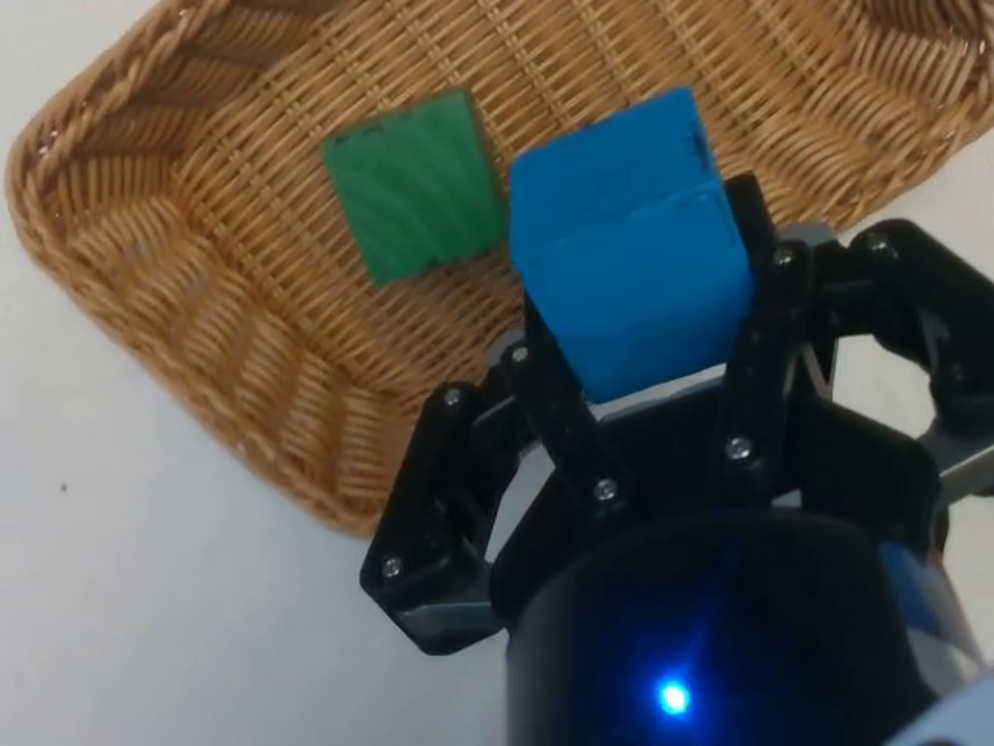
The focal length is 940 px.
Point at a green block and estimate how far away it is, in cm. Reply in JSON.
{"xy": [412, 174], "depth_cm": 30.1}
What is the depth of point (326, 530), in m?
0.428
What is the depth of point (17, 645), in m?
0.458
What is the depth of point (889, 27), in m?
0.326
